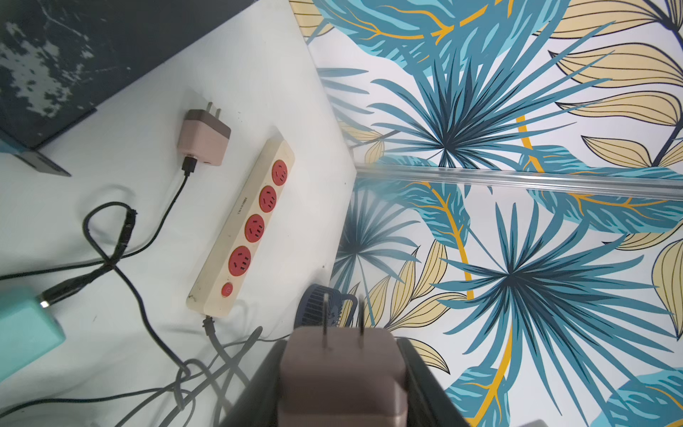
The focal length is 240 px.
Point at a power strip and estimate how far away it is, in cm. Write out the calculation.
Pixel: (240, 228)
Edge pixels: (203, 314), (287, 143)
Apparent size = sqrt((287 - 203)^2 + (314 - 143)^2) = 191 px
Physical size: about 24.7 cm
Distance from the camera = focal length * physical size / apparent size = 240 * 24.7 / 191 = 31.0 cm
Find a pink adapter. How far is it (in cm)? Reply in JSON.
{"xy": [342, 365], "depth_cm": 7.3}
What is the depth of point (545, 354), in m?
0.524
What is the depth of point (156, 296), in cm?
24.8
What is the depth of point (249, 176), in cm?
34.9
